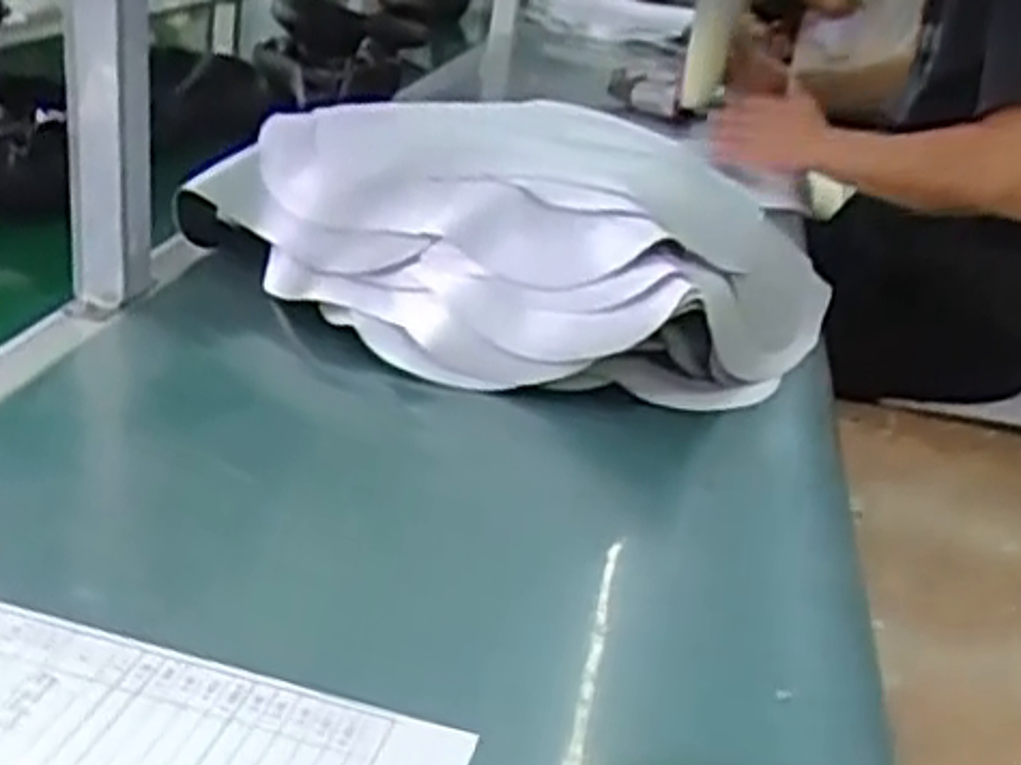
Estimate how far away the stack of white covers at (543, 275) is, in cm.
90.8
